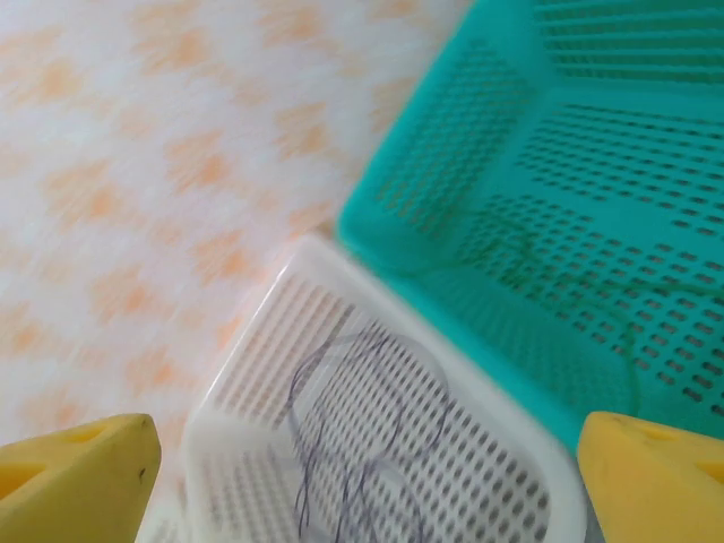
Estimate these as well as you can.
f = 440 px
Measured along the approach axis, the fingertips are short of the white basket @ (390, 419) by 22.4 cm.
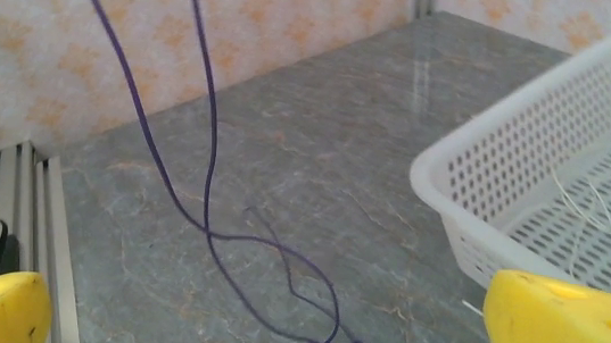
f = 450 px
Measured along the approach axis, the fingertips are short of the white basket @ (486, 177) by 24.5 cm.
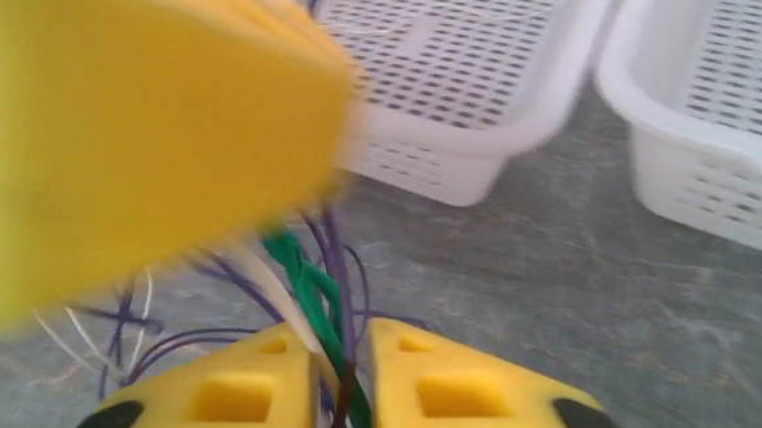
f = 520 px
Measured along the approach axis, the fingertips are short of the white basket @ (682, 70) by 25.4 cm.
